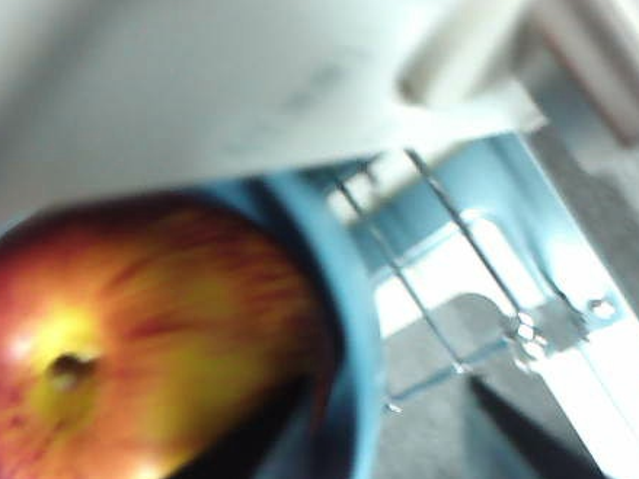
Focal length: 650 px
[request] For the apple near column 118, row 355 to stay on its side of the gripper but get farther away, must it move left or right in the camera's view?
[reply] left
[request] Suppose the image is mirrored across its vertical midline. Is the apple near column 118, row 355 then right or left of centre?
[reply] right
